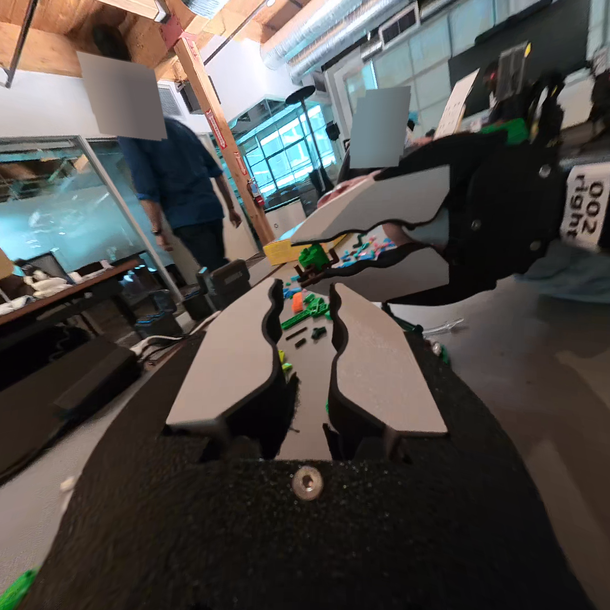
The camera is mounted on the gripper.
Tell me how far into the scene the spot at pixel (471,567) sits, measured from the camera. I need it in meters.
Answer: 0.040m
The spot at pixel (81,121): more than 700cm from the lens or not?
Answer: no
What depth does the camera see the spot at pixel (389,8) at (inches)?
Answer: 149.9in
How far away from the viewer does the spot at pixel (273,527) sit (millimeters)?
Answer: 43mm
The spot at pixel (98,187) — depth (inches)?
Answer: 134.8in
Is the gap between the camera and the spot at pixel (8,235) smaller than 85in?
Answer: no
